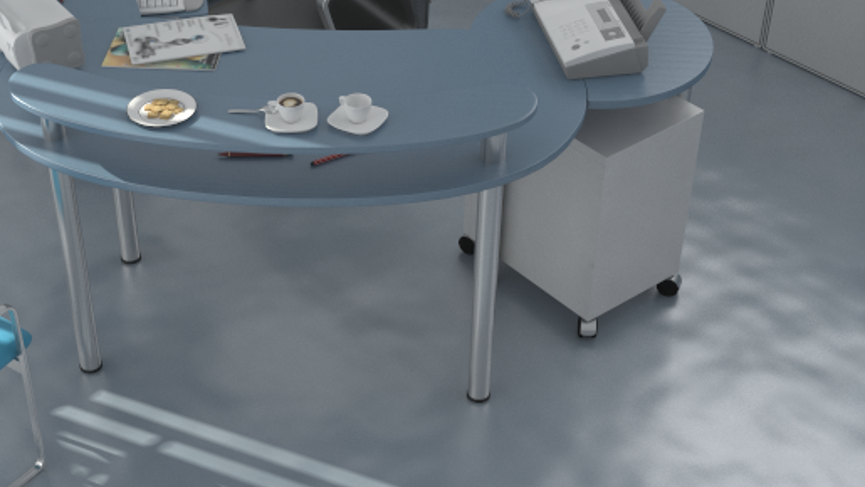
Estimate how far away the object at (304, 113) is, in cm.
336.0
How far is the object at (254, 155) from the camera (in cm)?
350.8
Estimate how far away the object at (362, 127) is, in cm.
334.6
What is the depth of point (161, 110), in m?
3.411
